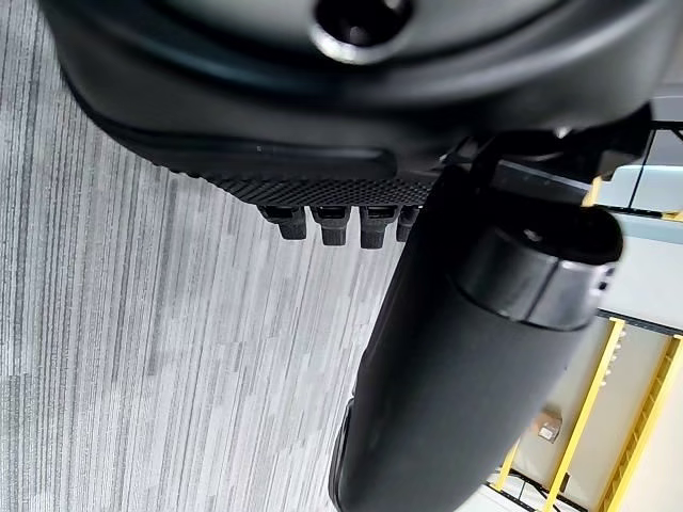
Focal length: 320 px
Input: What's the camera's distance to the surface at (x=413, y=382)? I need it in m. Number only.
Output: 0.077
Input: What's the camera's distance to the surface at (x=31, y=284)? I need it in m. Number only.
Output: 0.491
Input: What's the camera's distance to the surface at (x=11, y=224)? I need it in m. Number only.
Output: 0.456
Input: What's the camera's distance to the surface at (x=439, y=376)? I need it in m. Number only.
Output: 0.074
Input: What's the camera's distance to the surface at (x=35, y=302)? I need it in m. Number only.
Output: 0.502
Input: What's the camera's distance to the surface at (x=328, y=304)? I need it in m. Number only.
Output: 1.135
